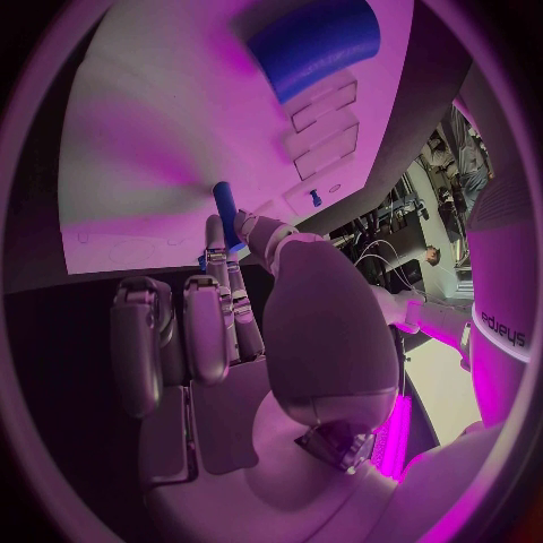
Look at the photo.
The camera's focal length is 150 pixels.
Q: farther from camera: the spot at [178, 113] or the spot at [143, 270]?
A: The spot at [143, 270].
Q: farther from camera: the spot at [161, 243] or the board @ [147, 148]?
A: The spot at [161, 243].
Q: farther from camera: the spot at [343, 203] or the spot at [294, 106]?
A: The spot at [343, 203].
Q: farther from camera: the spot at [289, 135] or the spot at [167, 118]?
A: The spot at [289, 135].
